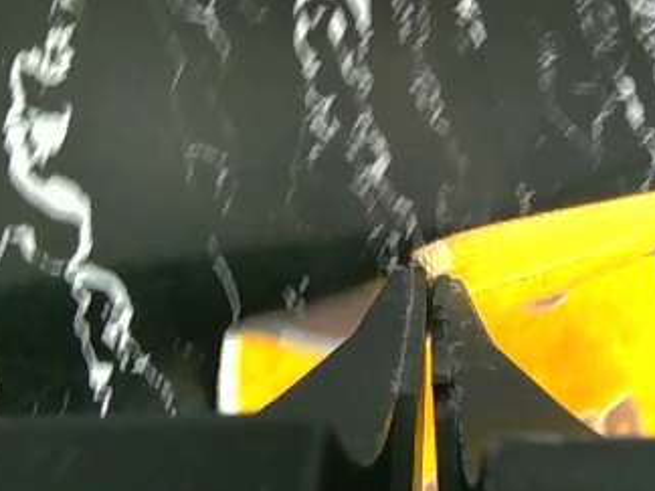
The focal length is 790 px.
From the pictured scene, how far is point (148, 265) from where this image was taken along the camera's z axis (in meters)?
0.33

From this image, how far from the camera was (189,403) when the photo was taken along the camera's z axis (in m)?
0.32

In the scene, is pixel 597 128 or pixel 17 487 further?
pixel 597 128

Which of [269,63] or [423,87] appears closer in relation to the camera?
[269,63]

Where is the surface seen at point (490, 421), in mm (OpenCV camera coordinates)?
(17, 18, 80)

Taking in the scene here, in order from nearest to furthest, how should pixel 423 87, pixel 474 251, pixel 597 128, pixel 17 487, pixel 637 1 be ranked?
pixel 17 487 < pixel 474 251 < pixel 423 87 < pixel 597 128 < pixel 637 1

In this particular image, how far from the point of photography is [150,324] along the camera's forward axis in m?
0.32

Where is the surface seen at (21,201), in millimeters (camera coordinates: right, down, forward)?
(-115, -18, 318)

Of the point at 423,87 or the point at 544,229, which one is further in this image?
the point at 423,87

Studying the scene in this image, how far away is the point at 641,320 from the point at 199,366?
230mm

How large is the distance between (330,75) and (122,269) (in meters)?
0.13

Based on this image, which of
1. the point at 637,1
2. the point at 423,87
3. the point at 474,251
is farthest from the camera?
the point at 637,1

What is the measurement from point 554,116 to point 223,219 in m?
0.19

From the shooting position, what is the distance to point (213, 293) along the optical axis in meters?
0.33

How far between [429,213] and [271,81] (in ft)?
0.31

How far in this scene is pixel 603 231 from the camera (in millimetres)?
162

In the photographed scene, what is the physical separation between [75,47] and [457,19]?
7.39 inches

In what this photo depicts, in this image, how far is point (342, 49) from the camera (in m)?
0.38

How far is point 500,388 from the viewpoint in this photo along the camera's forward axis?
3.54 inches

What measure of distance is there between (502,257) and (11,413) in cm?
21.7

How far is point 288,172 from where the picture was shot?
356mm

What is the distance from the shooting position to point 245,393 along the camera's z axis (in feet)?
1.08

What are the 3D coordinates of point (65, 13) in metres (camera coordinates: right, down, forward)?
(-0.107, -0.097, 0.338)
